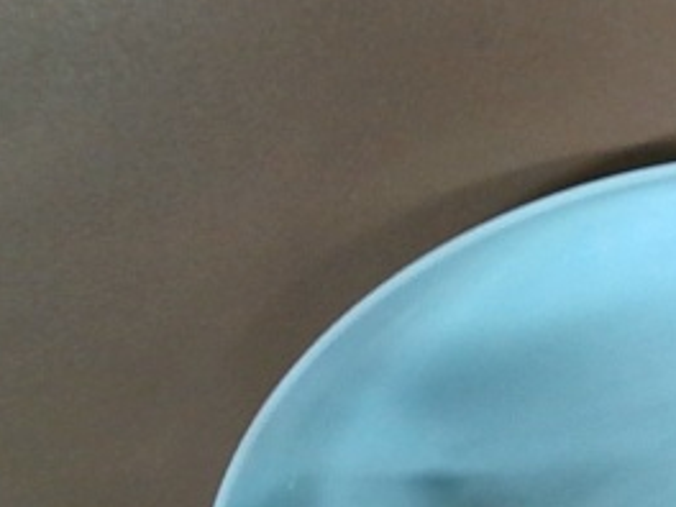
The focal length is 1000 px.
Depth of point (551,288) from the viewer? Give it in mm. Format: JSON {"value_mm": 151}
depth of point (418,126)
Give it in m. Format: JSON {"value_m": 0.149}
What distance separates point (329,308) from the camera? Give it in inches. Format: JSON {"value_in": 6.5}
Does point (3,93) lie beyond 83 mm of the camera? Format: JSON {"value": true}
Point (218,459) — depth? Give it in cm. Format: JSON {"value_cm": 18.2}
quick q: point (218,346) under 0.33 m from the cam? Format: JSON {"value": true}
